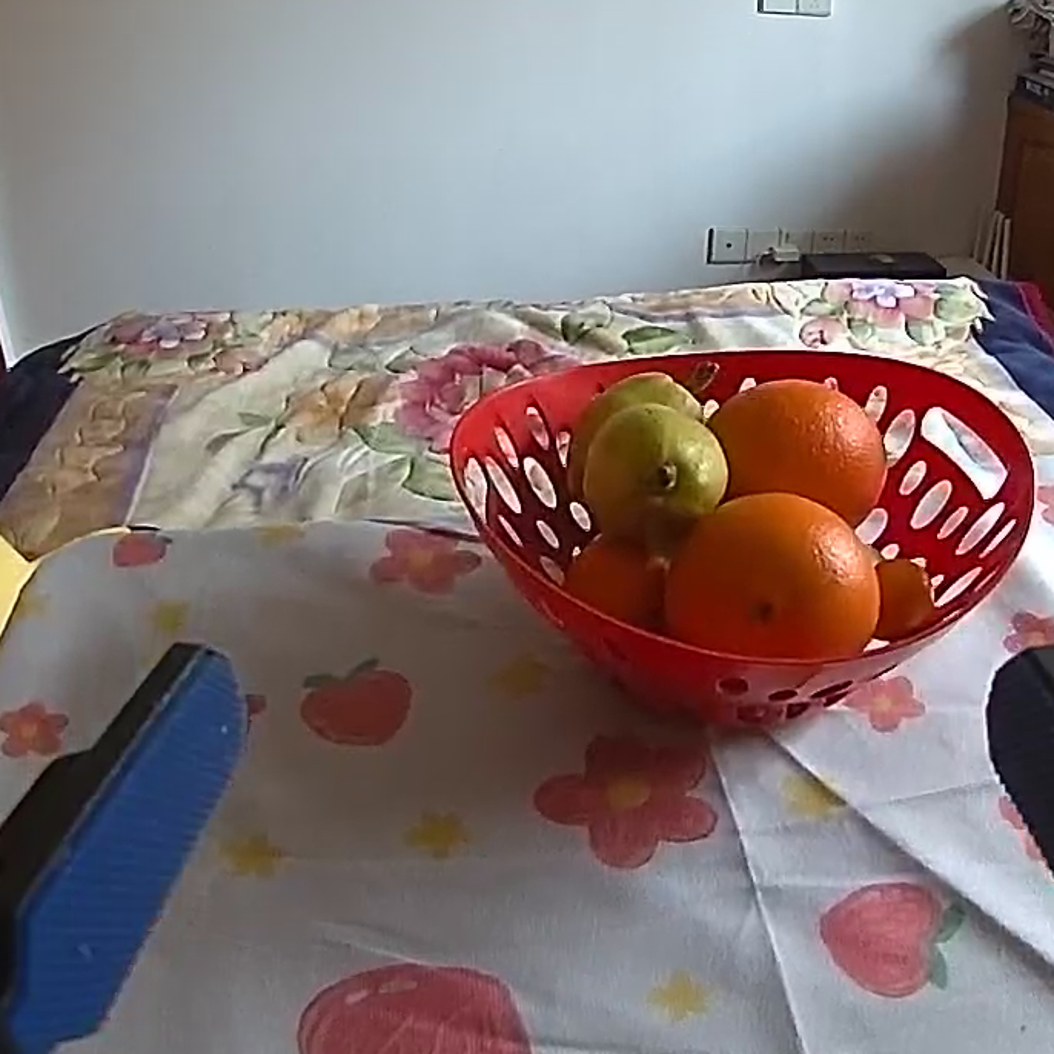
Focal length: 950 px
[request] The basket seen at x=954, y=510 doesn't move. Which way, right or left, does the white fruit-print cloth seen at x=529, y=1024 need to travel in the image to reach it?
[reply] right
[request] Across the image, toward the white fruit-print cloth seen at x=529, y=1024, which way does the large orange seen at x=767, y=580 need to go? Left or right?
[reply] left
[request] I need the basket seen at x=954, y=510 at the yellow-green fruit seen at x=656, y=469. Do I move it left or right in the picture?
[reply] left
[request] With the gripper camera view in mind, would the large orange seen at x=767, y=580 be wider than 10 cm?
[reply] no
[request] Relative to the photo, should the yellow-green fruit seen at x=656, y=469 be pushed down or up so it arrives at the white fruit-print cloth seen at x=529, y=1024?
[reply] down
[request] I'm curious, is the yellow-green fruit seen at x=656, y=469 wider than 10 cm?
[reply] no
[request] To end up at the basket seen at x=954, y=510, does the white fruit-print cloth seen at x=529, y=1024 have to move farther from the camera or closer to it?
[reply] farther
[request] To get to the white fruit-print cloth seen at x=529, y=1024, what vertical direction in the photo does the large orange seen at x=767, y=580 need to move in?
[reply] down
